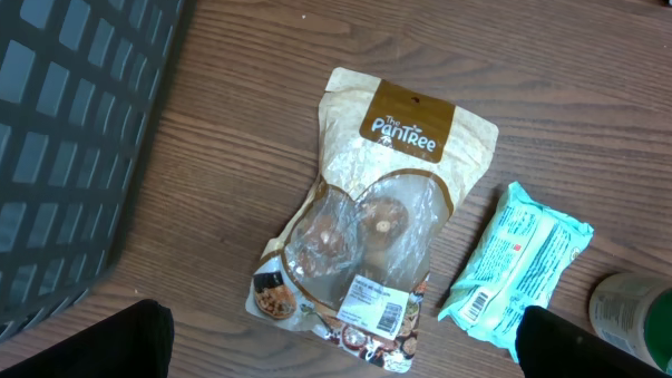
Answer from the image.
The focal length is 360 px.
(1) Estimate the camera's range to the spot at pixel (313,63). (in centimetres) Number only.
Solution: 32.8
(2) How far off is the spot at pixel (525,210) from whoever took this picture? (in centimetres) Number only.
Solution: 28.3
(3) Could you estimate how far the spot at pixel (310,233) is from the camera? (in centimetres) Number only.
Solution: 28.7
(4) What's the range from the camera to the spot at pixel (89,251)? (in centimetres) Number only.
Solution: 25.4
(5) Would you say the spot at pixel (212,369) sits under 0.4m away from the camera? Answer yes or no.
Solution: yes
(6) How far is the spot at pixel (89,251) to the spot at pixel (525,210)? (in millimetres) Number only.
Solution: 325
